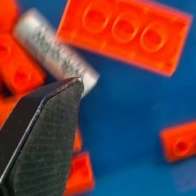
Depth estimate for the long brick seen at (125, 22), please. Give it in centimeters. 15.3 cm
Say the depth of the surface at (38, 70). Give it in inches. 6.0 in
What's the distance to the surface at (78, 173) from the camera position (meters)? 0.157 m
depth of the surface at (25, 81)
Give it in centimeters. 15.1 cm
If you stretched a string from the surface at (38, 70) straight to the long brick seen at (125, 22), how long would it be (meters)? 0.047 m
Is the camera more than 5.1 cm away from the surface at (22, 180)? yes
